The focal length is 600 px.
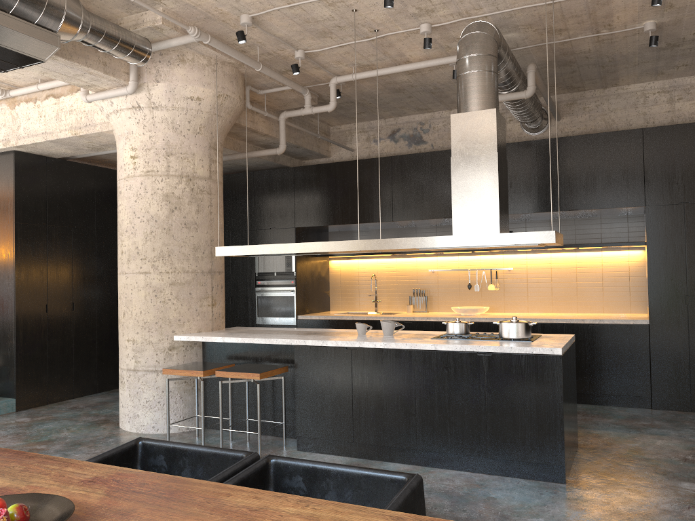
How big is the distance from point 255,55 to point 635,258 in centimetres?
511

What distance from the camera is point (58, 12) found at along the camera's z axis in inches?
162

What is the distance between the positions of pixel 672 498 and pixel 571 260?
421 centimetres

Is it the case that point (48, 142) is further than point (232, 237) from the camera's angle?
No

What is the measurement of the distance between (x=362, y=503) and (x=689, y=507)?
8.55 ft

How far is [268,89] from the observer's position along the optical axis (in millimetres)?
6789

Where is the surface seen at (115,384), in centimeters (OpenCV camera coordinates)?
(-317, 170, 821)

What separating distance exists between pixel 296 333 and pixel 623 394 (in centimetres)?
365

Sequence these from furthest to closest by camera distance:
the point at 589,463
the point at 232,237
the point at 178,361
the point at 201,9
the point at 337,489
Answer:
the point at 232,237
the point at 178,361
the point at 201,9
the point at 589,463
the point at 337,489

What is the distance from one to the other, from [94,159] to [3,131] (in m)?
1.49

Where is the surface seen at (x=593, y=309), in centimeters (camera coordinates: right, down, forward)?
(311, 61, 762)

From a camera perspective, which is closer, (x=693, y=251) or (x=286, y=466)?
(x=286, y=466)

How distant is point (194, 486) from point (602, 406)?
5.67 meters

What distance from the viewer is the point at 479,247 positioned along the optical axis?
479cm

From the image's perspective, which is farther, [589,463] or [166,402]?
[166,402]

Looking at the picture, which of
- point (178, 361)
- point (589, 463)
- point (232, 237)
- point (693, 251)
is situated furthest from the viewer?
point (232, 237)

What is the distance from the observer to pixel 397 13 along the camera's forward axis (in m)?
5.32

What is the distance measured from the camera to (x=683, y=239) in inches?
248

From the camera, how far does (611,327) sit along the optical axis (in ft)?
21.6

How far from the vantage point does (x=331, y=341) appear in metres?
5.00

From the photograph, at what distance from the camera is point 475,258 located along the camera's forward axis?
8.28 meters

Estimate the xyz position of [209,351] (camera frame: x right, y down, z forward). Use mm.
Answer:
(-1368, 897, 5960)

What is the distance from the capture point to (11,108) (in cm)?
679
